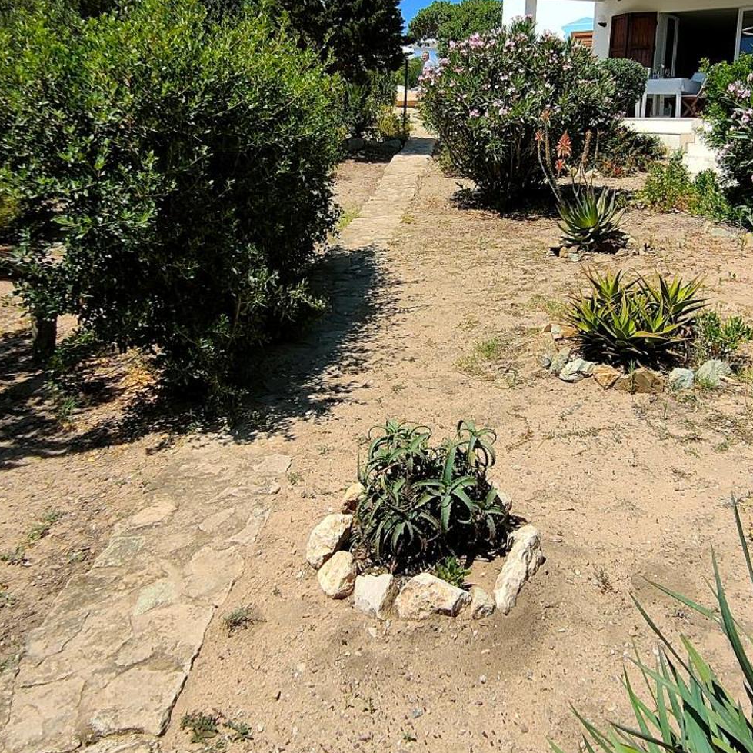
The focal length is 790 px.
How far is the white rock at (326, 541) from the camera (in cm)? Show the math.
Edge pixels: (305, 560), (352, 515)
Actual span ≈ 30.3 cm
Apparent span = √((352 - 305)² + (560 - 515)²) = 65 px
Distance = focal length × actual span / apparent span = 790 × 30.3 / 65 = 368.3 cm
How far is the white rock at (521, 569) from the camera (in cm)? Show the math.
Edge pixels: (534, 527), (503, 614)
Actual span ≈ 40.6 cm
Apparent span = √((534 - 503)² + (614 - 527)²) = 92 px
Distance = focal length × actual span / apparent span = 790 × 40.6 / 92 = 348.6 cm
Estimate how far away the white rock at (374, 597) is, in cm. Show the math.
Edge pixels: (351, 594), (396, 594)
Actual span ≈ 19.2 cm
Apparent span = 396 - 351 = 45 px
Distance = focal length × actual span / apparent span = 790 × 19.2 / 45 = 337.1 cm
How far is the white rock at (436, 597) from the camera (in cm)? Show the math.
Edge pixels: (394, 603), (469, 594)
Actual span ≈ 31.8 cm
Apparent span = √((469 - 394)² + (603 - 594)²) = 76 px
Distance = focal length × actual span / apparent span = 790 × 31.8 / 76 = 330.6 cm
